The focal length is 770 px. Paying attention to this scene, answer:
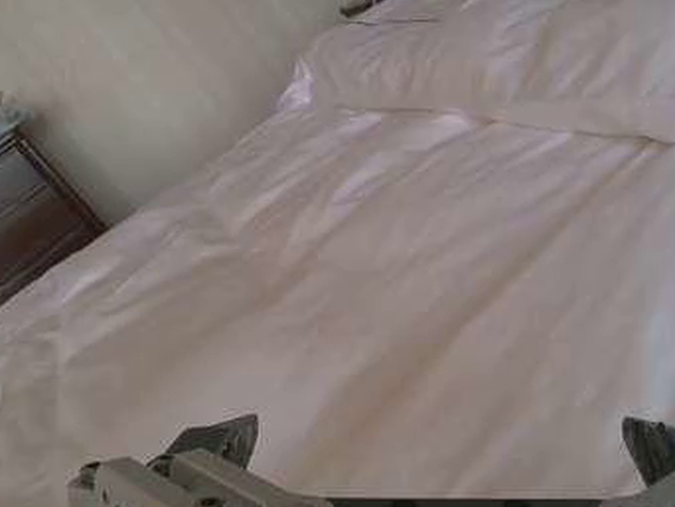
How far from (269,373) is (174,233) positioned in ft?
2.128

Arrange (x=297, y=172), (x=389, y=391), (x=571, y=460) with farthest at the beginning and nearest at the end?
1. (x=297, y=172)
2. (x=389, y=391)
3. (x=571, y=460)

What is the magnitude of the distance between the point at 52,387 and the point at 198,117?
272.8cm

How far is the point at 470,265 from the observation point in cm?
56.1

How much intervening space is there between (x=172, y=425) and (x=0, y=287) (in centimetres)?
253.8

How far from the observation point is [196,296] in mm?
910

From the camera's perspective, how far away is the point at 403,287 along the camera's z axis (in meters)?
0.600

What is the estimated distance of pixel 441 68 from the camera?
905 millimetres

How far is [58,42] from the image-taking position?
3318mm

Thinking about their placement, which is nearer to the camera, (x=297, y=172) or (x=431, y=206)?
(x=431, y=206)

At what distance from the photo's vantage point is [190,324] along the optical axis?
828 mm

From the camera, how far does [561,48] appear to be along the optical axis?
2.270 feet

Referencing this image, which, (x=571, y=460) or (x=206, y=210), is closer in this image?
(x=571, y=460)

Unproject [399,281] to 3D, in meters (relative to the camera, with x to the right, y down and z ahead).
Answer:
(0.051, 0.022, 0.611)

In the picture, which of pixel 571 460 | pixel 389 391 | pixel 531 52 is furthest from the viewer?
pixel 531 52

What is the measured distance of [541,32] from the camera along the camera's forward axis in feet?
2.462

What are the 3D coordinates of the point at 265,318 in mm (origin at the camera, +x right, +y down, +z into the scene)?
(-63, 59, 703)

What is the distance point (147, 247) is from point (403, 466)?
94.1cm

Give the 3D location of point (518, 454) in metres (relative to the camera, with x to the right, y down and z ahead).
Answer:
(0.092, 0.102, 0.383)

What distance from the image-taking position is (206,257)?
3.477ft

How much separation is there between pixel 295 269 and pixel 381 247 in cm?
12.2

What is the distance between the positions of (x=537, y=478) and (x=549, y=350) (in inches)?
3.39

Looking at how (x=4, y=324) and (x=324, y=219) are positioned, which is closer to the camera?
(x=324, y=219)
